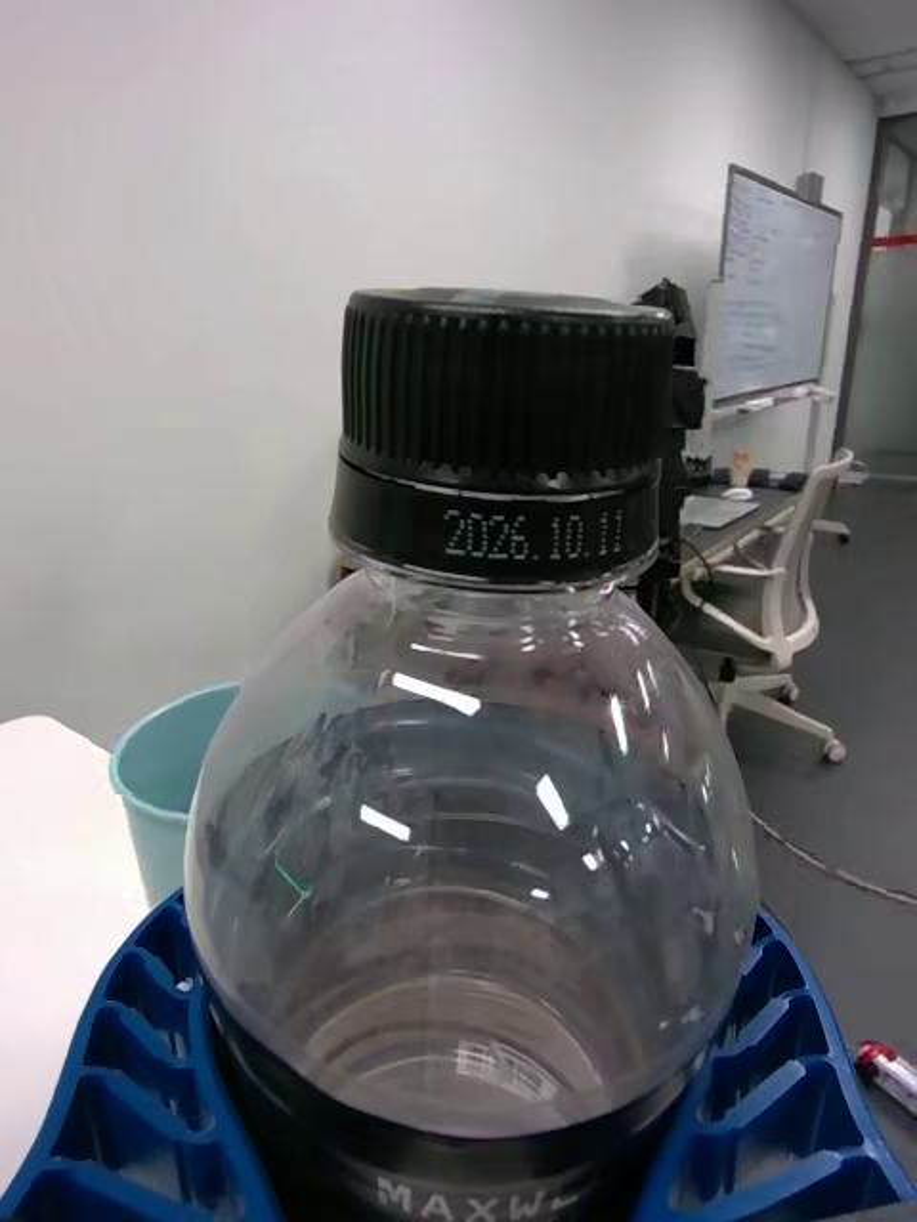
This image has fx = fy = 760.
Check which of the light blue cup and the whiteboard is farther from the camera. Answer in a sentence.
When the light blue cup and the whiteboard are compared by camera distance, the farther is the whiteboard.
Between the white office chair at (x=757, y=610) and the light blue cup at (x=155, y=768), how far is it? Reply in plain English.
Straight-line distance, the light blue cup at (x=155, y=768) to the white office chair at (x=757, y=610): 2117 millimeters.
